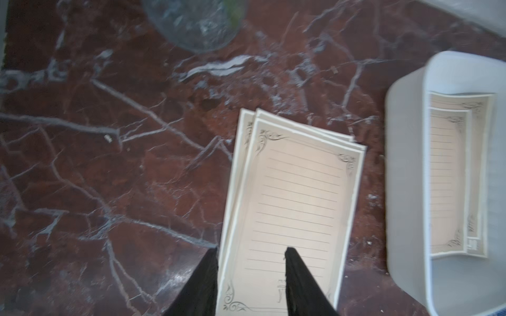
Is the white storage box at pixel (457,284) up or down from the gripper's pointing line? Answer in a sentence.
In the end effector's frame, pointing straight at the white storage box at pixel (457,284) requires the gripper to move down.
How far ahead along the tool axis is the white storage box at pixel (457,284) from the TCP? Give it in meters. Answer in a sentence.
The approach depth from the fingertips to the white storage box at pixel (457,284) is about 0.11 meters.
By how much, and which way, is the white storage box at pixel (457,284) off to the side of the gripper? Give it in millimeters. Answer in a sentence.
The off-center distance of the white storage box at pixel (457,284) from the gripper centerline is 350 millimeters right.
